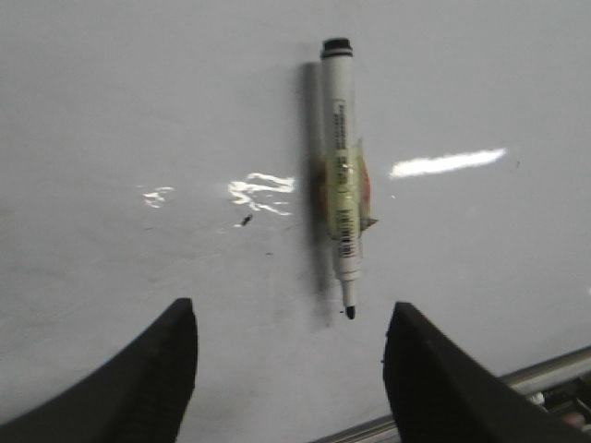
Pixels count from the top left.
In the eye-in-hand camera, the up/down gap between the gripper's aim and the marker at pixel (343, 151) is 2 cm up.
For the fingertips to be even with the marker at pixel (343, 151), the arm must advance 12 cm.
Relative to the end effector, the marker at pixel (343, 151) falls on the right.
